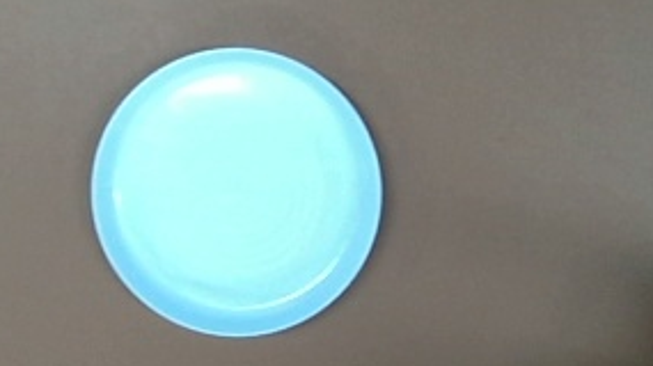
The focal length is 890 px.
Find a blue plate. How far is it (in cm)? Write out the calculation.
Location: (234, 191)
Opposite edges: (92, 192), (381, 192)
Size in the image = 381 - 92 = 289 px
Real size ≈ 18.6 cm
Depth = focal length × real size / size in the image = 890 × 18.6 / 289 = 57.3 cm
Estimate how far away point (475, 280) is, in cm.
57.7
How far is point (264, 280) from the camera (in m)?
0.584
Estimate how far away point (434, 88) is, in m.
0.567
